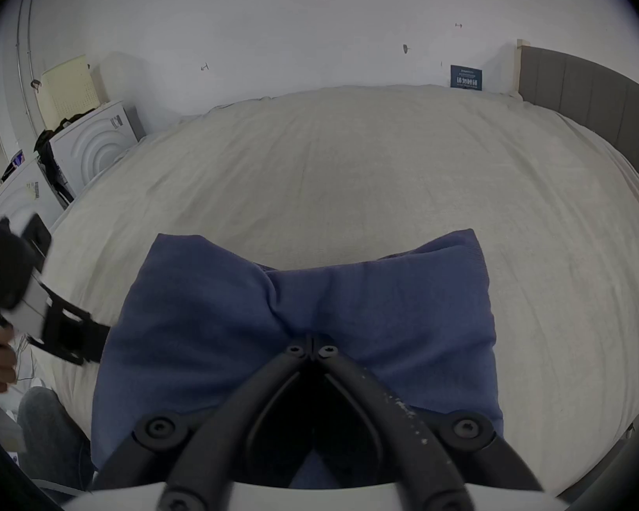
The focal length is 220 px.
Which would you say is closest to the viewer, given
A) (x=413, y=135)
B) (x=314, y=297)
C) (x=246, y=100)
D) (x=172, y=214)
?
(x=314, y=297)

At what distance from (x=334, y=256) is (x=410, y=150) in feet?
0.636

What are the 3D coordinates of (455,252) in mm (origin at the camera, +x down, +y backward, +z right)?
(0, -115, 80)

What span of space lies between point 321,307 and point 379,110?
1.467 ft

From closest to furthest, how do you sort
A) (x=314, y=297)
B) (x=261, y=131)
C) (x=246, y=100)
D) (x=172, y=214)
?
(x=314, y=297) < (x=172, y=214) < (x=261, y=131) < (x=246, y=100)

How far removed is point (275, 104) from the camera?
1.971 feet

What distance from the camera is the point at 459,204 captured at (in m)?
0.177

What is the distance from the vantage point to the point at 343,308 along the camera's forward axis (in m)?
0.111

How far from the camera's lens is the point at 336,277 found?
11.9 cm

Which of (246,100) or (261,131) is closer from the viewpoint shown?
(261,131)

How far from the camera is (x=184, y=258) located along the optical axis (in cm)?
11.4

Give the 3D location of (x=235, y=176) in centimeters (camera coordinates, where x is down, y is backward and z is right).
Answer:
(-10.2, -26.5, -11.0)

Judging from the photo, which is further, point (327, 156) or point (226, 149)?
point (226, 149)

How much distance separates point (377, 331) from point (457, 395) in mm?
56

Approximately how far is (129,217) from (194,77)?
108.0 centimetres

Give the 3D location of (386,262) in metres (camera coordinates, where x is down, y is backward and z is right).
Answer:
(0.004, -0.120, 0.037)

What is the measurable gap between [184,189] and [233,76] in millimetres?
967

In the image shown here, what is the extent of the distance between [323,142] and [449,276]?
264 mm

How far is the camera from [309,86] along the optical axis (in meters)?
0.828

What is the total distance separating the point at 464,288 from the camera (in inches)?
4.14

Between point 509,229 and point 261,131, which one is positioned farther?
point 261,131

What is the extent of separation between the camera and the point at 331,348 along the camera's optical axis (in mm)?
90

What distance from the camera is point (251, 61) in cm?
73.8
